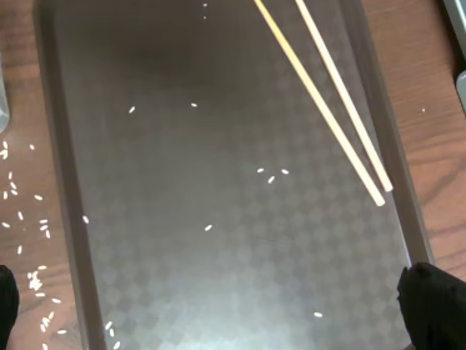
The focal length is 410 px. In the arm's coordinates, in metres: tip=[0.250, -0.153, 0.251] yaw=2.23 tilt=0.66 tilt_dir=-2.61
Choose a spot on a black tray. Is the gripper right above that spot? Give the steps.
Black tray: pixel (261, 289)
Going straight down, the gripper lands at: (177, 238)
Gap right in the image ≈ 0.073 m
Gap up in the image ≈ -0.041 m
Image right, in the arm's axes = (cos(yaw), sin(yaw)) = (cos(2.23), sin(2.23)) = (-0.612, 0.790)
Image up, in the arm's axes = (-sin(yaw), cos(yaw)) = (-0.790, -0.612)
Move = gap right * image right + gap up * image up = 0.073 * (-0.612, 0.790) + (-0.041) * (-0.790, -0.612) = (-0.012, 0.083) m
New position = tip + move = (0.250, -0.153) + (-0.012, 0.083) = (0.238, -0.070) m
Length of the move = sqrt((-0.012)^2 + 0.083^2) = 0.084 m
Lined up (within 0.02 m)? 0.084 >= 0.02, so no
